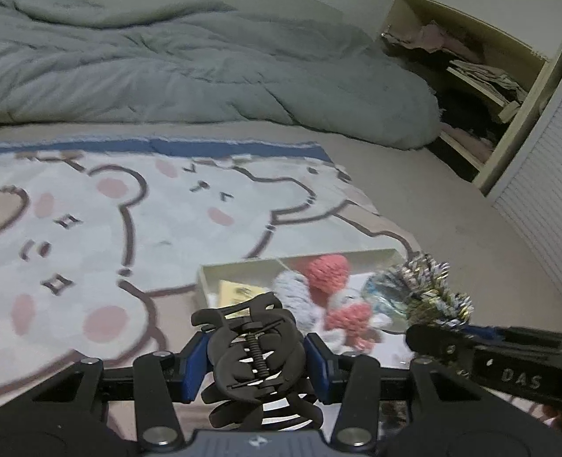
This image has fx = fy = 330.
**In this picture, how far from the camera is the point at (52, 24)? No need to be exact. Tell me briefly.**
0.58m from the camera.

**Under 0.5m from the camera, the point at (536, 230)?**
nope

**What's the range from the camera to the point at (41, 317)? No need to be exact. Tell me briefly.**
Around 0.26m.

**From this vantage point, how far off is the point at (157, 411)? No need to be exact. Tell me briefly.**
Estimated at 0.06m.

**Work out how far the point at (268, 193) is from the camera's viewpoint. No need to be exact. Tell me briefly.**
Approximately 0.57m.

**Which is closest to the camera between the point at (82, 41) and the point at (116, 8)? Tell me briefly.**
Looks like the point at (82, 41).

